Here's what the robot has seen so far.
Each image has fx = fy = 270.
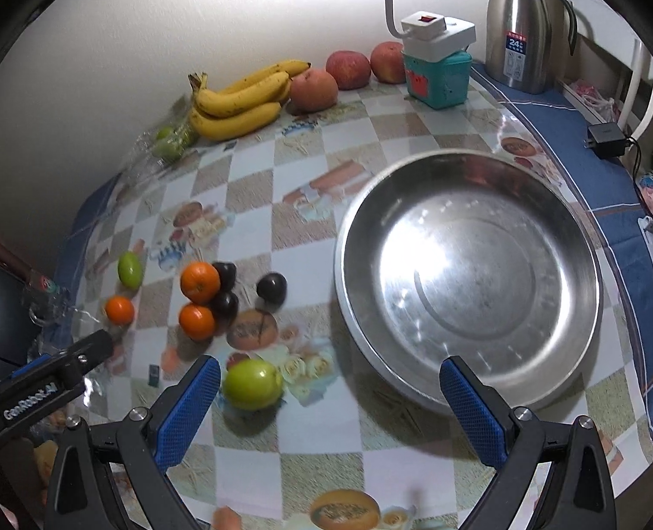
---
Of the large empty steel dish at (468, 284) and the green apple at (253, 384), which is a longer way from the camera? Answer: large empty steel dish
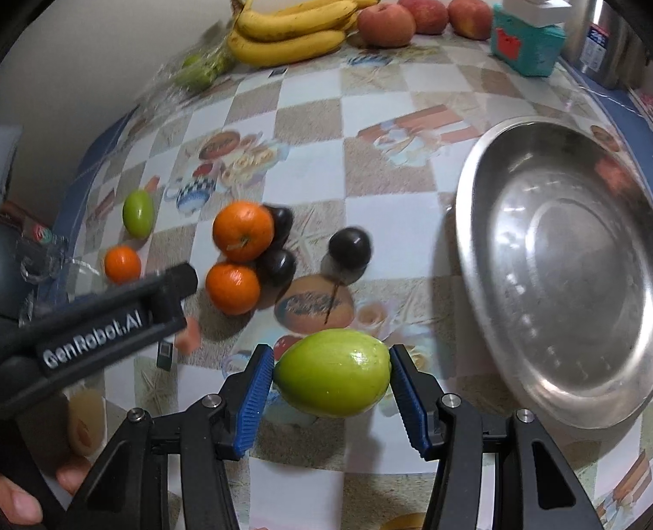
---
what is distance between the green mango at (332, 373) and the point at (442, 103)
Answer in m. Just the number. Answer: 0.238
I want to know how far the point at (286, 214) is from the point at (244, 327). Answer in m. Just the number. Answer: 0.081
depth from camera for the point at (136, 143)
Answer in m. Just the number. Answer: 0.311
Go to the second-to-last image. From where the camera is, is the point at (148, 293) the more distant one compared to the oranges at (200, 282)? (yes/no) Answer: yes
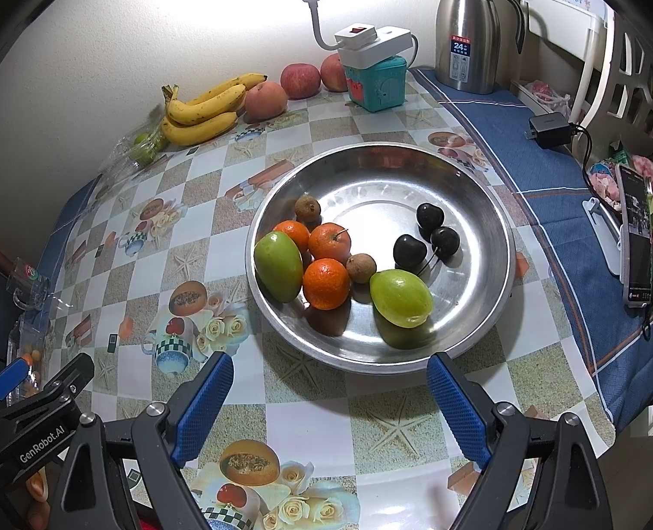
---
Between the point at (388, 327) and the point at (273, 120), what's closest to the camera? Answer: point at (388, 327)
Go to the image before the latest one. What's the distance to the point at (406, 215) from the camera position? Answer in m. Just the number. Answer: 0.168
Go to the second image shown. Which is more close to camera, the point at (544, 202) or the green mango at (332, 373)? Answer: green mango at (332, 373)
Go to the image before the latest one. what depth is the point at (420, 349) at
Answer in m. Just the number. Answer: 0.140
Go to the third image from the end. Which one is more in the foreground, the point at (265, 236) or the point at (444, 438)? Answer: point at (444, 438)
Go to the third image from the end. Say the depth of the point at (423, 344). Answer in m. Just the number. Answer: 0.181
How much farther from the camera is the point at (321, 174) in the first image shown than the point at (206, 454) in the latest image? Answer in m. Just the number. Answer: 0.119
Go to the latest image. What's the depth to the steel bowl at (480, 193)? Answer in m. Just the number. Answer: 0.213
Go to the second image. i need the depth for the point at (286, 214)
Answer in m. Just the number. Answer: 0.171
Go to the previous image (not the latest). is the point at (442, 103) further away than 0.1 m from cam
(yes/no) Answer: yes
